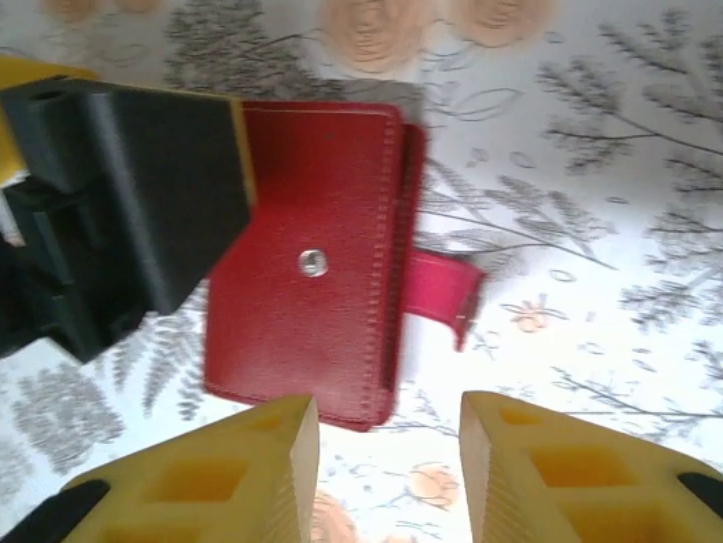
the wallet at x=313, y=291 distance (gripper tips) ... 85 mm
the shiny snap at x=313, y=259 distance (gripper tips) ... 85 mm
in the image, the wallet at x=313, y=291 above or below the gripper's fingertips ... above
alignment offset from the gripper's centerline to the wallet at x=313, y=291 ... left 23 mm, then down 25 mm
